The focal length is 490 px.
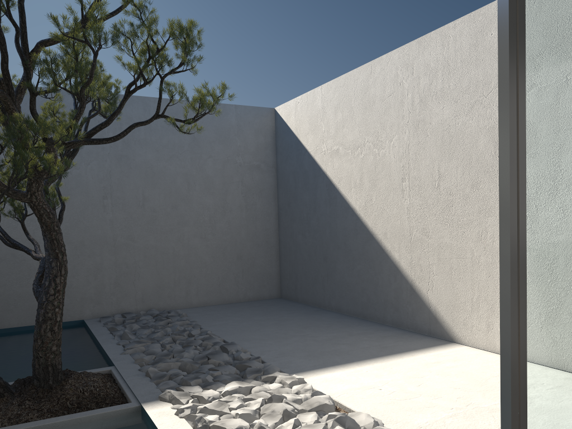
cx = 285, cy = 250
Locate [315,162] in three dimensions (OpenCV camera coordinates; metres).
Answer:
(0.37, -1.11, 6.22)

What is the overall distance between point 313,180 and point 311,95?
106 centimetres

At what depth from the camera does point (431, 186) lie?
450 centimetres

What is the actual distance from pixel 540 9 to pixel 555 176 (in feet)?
0.96

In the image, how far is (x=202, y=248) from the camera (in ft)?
21.9

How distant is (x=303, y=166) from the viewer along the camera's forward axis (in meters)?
6.48

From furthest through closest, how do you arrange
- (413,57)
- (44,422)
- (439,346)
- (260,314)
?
(260,314), (413,57), (439,346), (44,422)

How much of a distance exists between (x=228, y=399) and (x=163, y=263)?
3676 millimetres

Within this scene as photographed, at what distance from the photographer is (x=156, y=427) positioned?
2.72 metres

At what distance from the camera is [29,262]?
5.71 meters

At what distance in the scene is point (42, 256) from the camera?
3326mm

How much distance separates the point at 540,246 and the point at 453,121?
12.0ft

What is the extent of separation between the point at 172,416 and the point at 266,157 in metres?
4.83

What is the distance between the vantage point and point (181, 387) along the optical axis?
3.24 metres

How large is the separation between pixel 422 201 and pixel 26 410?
356 cm

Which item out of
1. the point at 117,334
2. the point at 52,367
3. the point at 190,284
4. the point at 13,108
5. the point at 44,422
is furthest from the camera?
the point at 190,284

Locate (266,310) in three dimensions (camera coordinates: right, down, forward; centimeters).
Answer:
(-24, 76, 622)

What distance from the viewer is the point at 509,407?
2.78ft

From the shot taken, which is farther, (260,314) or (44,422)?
(260,314)

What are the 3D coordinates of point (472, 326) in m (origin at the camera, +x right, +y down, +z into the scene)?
(1.58, 0.64, 4.17)

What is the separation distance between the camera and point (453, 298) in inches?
171

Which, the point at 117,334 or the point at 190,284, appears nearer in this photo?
the point at 117,334

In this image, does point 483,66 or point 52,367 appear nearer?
point 52,367
